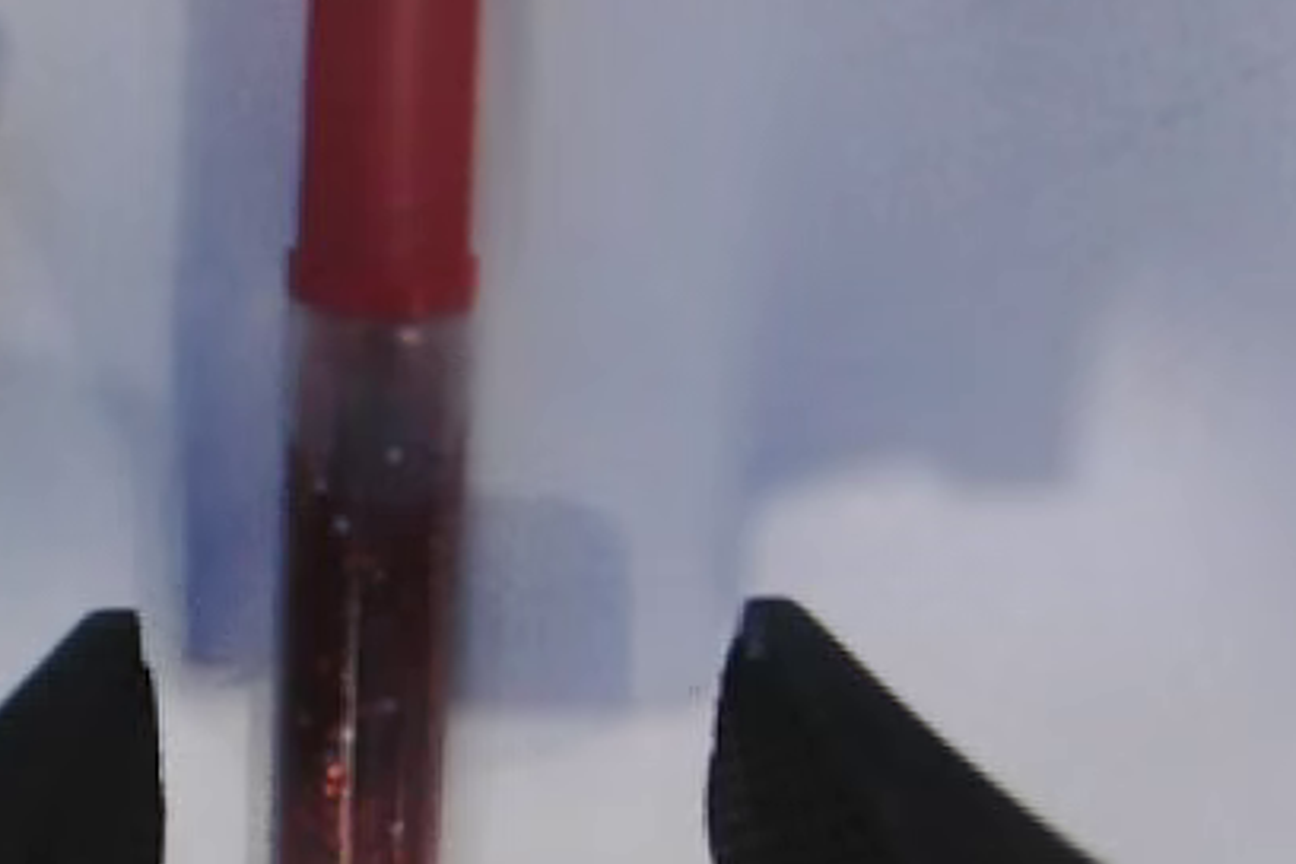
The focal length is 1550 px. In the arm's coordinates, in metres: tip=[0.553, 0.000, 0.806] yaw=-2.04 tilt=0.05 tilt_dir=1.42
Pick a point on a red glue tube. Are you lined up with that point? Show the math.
Red glue tube: at (382, 277)
Going straight down, the gripper lands at: (427, 647)
Offset right in the image ≈ -0.003 m
Offset up in the image ≈ 0.031 m
Image right, in the arm's axes = (cos(yaw), sin(yaw)) = (cos(-2.04), sin(-2.04)) = (-0.452, -0.892)
Image up, in the arm's axes = (-sin(yaw), cos(yaw)) = (0.892, -0.452)
Move = offset right × image right + offset up × image up = -0.003 × (-0.452, -0.892) + 0.031 × (0.892, -0.452) = (0.029, -0.011) m
New position = tip + move = (0.553, 0.000) + (0.029, -0.011) = (0.582, -0.011) m
Length of the move = √(0.029² + (-0.011)²) = 0.031 m
Lined up (within 0.02 m)? 0.031 ≥ 0.02, so no
